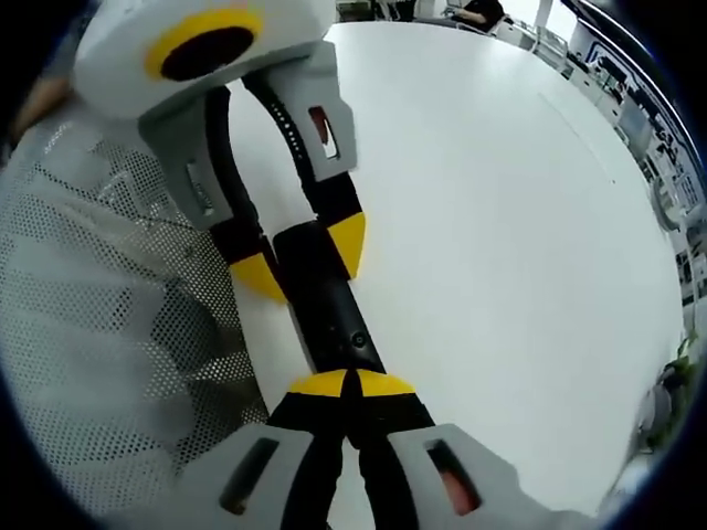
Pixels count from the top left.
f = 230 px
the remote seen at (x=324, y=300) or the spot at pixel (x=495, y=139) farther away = the spot at pixel (x=495, y=139)
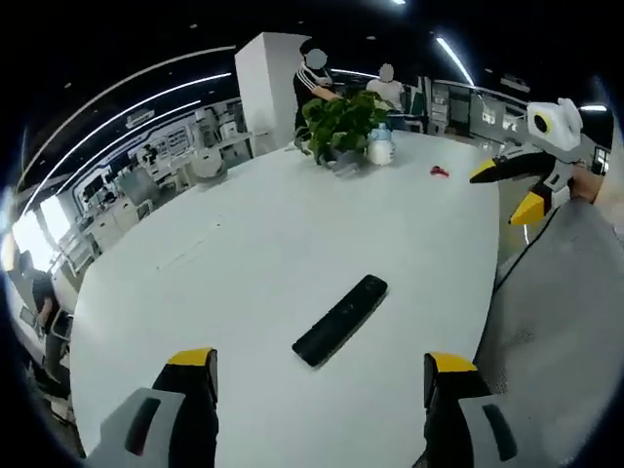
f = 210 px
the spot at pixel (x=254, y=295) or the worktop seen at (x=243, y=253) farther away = the worktop seen at (x=243, y=253)
